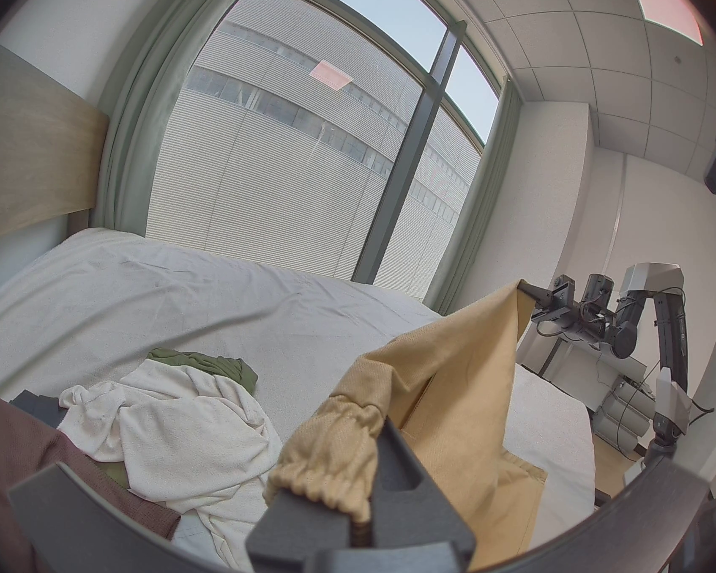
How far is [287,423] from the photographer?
0.278 m

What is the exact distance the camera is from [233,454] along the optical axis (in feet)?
0.547

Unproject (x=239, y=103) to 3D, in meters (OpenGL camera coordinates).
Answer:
(-0.586, 0.921, -0.816)

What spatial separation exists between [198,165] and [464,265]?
7.036ft

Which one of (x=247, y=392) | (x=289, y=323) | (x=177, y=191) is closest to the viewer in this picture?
(x=247, y=392)

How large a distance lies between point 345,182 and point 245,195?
625mm

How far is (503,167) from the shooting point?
1.814 m

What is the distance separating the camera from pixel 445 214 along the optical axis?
1.826 m

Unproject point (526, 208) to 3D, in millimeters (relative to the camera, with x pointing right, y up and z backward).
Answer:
(1599, 751, -1707)

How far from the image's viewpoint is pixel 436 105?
1.285 metres

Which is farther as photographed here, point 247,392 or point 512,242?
point 512,242

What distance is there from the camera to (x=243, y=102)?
82.2cm

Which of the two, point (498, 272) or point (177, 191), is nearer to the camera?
point (177, 191)

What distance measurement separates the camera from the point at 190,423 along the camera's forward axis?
6.74 inches

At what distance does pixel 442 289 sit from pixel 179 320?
1.888 metres

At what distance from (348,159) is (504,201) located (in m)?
1.635

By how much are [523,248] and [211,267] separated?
7.554 feet

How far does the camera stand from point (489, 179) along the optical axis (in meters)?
1.752

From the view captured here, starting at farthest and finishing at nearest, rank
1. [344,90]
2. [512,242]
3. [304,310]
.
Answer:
[512,242] > [344,90] > [304,310]

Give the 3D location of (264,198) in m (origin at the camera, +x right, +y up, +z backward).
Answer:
(-0.500, 0.474, -1.074)

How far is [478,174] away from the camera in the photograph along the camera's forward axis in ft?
5.586

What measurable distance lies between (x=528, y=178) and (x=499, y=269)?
974 mm

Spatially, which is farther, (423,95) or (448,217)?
(448,217)
